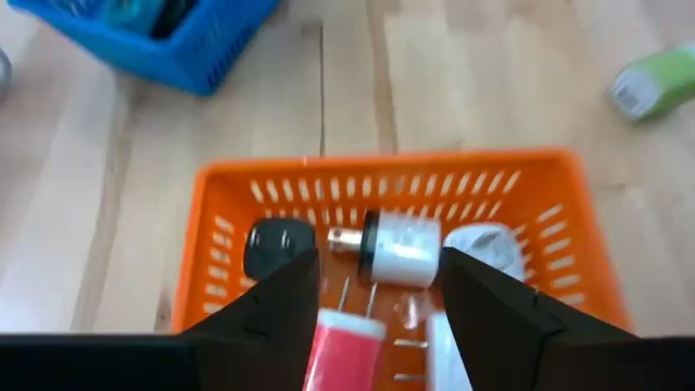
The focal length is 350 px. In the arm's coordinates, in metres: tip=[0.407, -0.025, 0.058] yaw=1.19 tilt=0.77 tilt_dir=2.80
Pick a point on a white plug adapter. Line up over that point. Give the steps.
White plug adapter: at (401, 244)
Going straight down, the gripper lands at: (378, 293)
Offset right in the image: about 0.009 m
Offset up in the image: about 0.015 m
Image right, in the arm's axes = (cos(yaw), sin(yaw)) = (cos(1.19), sin(1.19)) = (0.372, 0.928)
Image up, in the arm's axes = (-sin(yaw), cos(yaw)) = (-0.928, 0.372)
Move = offset right * image right + offset up * image up = 0.009 * (0.372, 0.928) + 0.015 * (-0.928, 0.372) = (-0.011, 0.014) m
New position = tip + move = (0.407, -0.025) + (-0.011, 0.014) = (0.396, -0.011) m
Length of the move = sqrt((-0.011)^2 + 0.014^2) = 0.018 m
Lined up before moving (within 0.02 m)? 0.018 < 0.02, so yes
